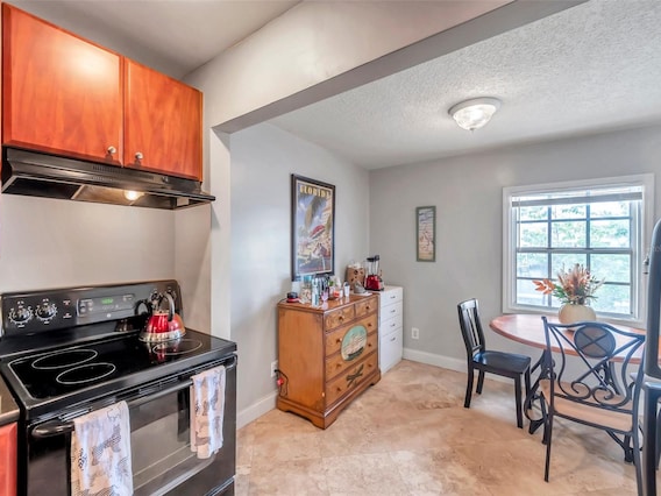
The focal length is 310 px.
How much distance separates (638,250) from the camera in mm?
2760

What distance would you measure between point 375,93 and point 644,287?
2.72 metres

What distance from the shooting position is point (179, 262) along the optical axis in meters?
1.94

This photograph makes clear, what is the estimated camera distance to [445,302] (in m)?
3.65

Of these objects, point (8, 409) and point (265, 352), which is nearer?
point (8, 409)

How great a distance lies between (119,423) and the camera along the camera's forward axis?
3.53ft

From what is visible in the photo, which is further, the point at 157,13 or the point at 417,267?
the point at 417,267

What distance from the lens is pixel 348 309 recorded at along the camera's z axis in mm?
2717

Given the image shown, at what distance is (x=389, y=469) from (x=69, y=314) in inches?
79.5

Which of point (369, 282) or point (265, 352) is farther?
point (369, 282)

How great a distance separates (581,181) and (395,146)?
1.69 metres

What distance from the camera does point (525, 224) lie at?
3281mm

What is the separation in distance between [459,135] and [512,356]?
1994 millimetres

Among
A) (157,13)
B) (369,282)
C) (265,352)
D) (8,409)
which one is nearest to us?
(8,409)

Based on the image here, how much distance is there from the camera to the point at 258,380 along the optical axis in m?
2.52

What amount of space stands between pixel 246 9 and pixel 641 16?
175 cm

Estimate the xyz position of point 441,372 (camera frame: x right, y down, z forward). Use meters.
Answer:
(1.21, 1.36, 3.50)

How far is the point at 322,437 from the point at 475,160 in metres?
3.06

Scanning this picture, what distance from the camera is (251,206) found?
2472 mm

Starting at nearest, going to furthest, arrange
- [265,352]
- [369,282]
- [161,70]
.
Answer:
[161,70] < [265,352] < [369,282]

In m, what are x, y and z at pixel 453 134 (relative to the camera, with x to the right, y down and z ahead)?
(1.10, -1.02, 2.89)

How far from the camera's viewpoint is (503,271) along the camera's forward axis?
3298mm

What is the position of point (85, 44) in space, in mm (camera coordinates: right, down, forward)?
(-1030, -852, 1273)
